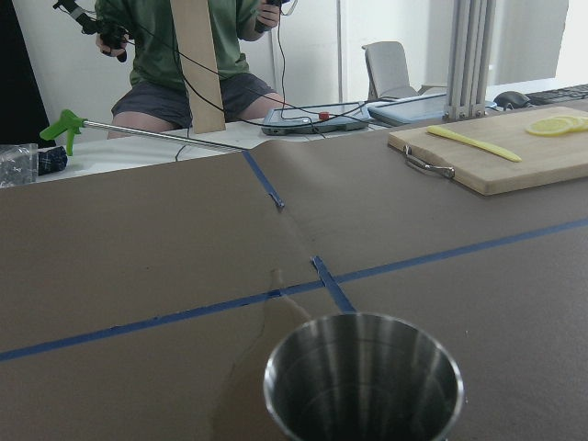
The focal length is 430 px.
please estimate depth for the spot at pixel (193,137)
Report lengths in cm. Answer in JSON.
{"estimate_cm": 121.5}

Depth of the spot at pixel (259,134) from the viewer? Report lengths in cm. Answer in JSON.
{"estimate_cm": 119.2}

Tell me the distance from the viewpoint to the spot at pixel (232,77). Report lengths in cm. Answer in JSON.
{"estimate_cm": 154.4}

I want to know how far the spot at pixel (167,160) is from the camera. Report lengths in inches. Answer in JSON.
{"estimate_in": 40.8}

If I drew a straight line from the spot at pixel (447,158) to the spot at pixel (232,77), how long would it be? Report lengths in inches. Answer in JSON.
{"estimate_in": 46.4}

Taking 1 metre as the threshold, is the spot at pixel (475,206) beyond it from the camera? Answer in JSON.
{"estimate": false}

